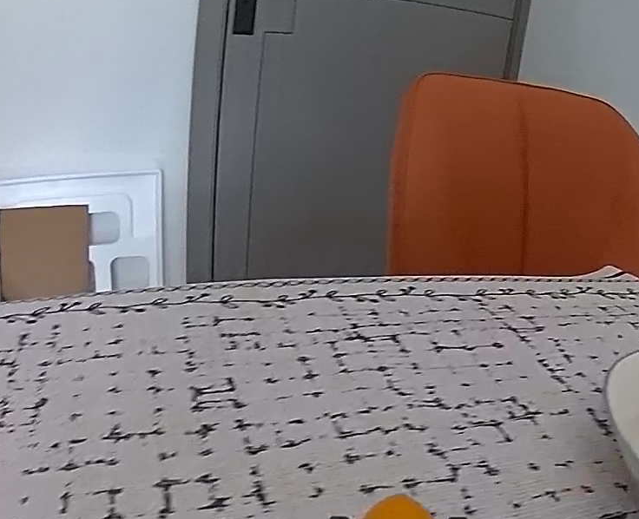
Please report the distance between the lens and the surface at <91, 209>. 1.59 metres
Is the gap between the camera and the surface at <187, 448> smaller than 0.16 metres? Answer yes or no. no
Of the surface at <287, 176> and the surface at <517, 218>, which sits deeper in the scene? the surface at <287, 176>
